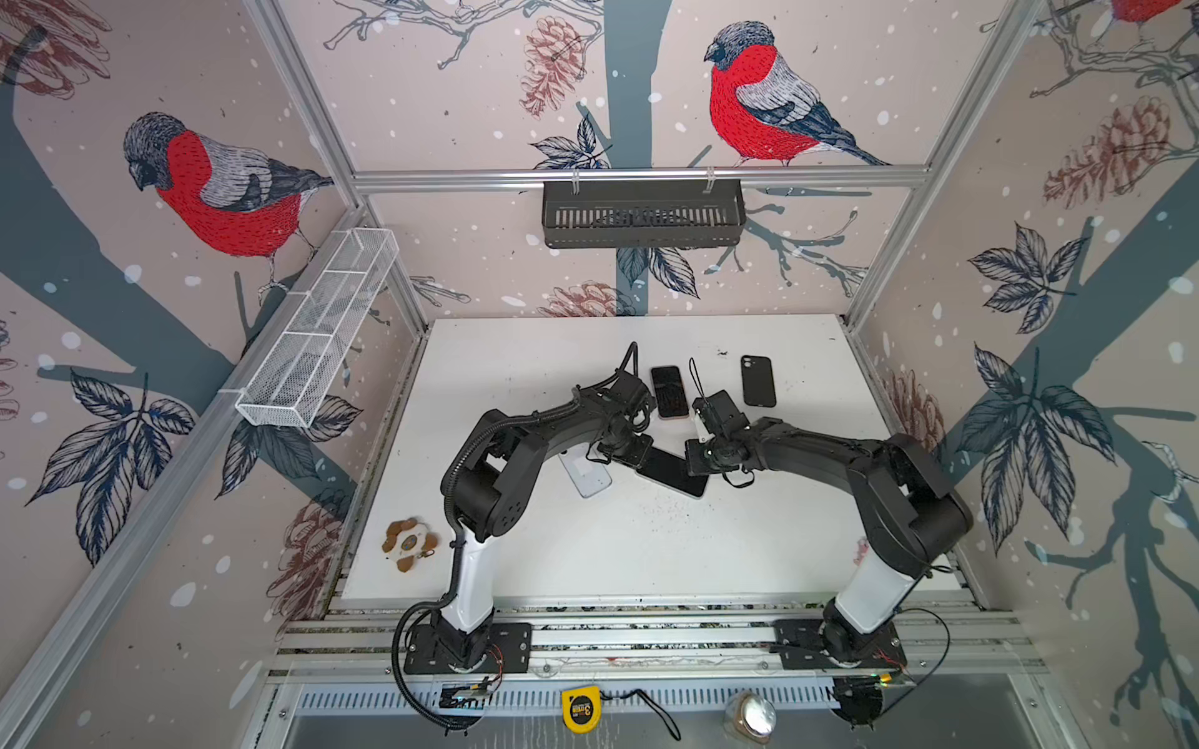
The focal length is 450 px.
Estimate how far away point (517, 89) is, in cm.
84.3
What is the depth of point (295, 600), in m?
0.799
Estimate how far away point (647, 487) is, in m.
0.932
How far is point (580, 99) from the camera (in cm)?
86.4
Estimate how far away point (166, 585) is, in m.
0.595
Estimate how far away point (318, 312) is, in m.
0.810
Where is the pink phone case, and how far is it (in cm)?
(672, 397), 108.5 cm
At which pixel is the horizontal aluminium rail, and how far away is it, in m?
(647, 176), 0.972 m
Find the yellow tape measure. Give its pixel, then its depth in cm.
(576, 702), 68.2 cm
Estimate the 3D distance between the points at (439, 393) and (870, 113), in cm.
109.3
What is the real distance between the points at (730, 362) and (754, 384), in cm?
8.2
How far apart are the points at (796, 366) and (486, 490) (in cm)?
86.7
